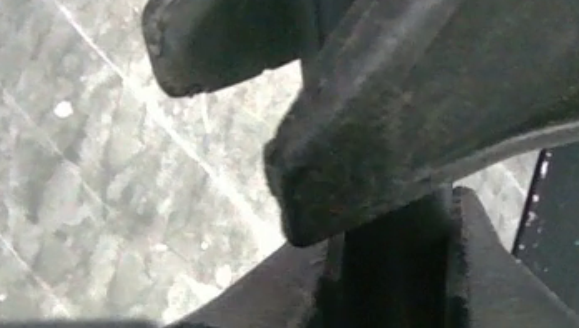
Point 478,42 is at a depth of 2.7 in.
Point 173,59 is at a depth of 3.6 in.
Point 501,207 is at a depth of 14.9 in.
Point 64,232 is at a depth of 12.1 in.
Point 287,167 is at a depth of 2.7 in.
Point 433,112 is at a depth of 2.8 in.
